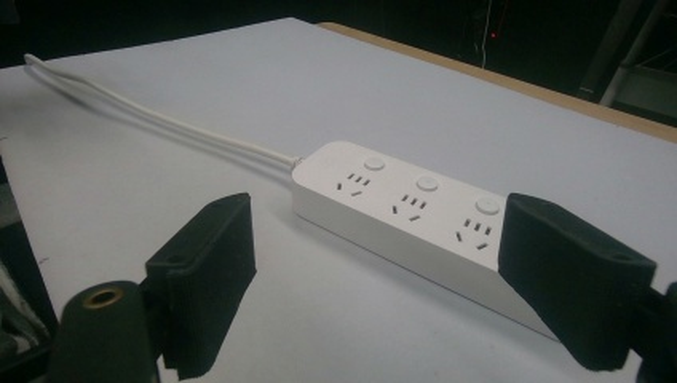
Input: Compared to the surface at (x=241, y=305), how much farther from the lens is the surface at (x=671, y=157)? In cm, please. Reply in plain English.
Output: The surface at (x=671, y=157) is farther by 14.8 centimetres.
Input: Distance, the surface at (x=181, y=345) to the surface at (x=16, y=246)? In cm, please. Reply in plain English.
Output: I'd say 26.2 centimetres.
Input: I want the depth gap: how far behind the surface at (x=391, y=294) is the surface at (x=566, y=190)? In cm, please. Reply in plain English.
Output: About 9.0 centimetres.
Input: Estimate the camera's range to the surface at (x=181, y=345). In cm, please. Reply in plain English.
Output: About 6.6 centimetres from the camera.
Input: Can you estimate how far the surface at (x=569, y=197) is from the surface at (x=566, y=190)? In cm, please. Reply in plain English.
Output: Estimated: 0.9 centimetres.
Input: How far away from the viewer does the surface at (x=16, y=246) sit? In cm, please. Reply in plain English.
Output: Somewhere near 24.1 centimetres.
